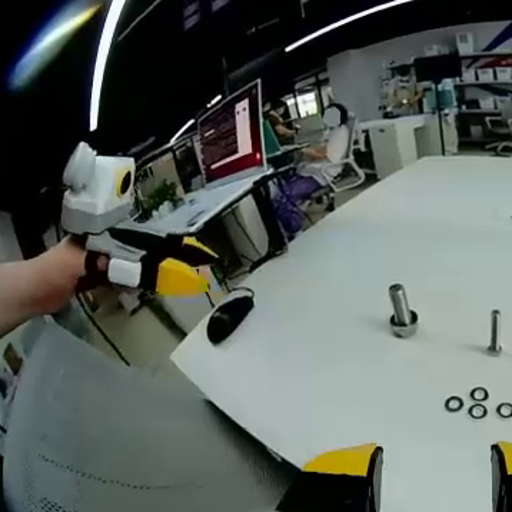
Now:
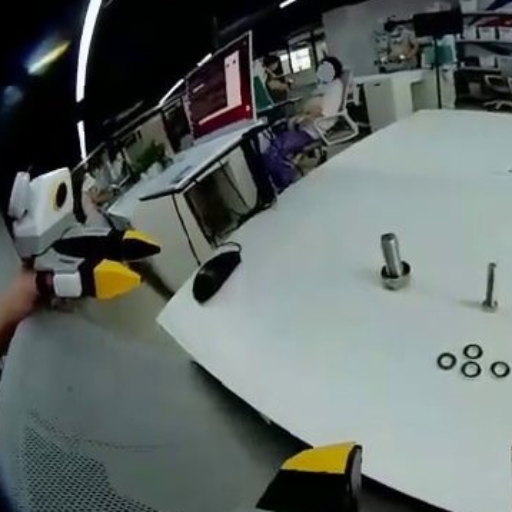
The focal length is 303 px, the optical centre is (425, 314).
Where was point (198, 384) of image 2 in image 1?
[210, 422]
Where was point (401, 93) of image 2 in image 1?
[405, 139]
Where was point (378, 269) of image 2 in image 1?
[387, 318]
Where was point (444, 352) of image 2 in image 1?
[451, 396]
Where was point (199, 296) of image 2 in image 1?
[213, 338]
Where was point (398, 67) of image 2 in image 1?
[401, 113]
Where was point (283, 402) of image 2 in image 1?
[296, 443]
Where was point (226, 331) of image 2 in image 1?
[240, 373]
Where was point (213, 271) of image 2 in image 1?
[227, 314]
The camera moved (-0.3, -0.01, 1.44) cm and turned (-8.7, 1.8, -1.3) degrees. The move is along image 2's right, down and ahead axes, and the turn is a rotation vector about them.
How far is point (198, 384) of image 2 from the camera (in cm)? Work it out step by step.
Match in image 1: (210, 422)
Lens distortion: too large to triangulate
Depth by eye ≈ 30.3 cm
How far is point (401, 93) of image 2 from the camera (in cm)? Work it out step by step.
Match in image 1: (405, 139)
Lens distortion: too large to triangulate
Depth by eye ≈ 298.9 cm
